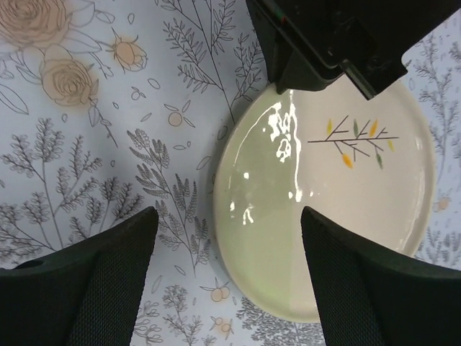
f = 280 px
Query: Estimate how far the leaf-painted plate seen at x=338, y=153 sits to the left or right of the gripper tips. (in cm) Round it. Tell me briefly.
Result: That's 9 centimeters right.
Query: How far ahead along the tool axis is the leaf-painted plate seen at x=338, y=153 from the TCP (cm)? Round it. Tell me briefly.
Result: The leaf-painted plate seen at x=338, y=153: 8 centimeters.
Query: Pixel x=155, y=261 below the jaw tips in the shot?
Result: Yes.
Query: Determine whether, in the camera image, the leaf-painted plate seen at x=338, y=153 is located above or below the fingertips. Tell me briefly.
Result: In the camera image, the leaf-painted plate seen at x=338, y=153 is above the fingertips.
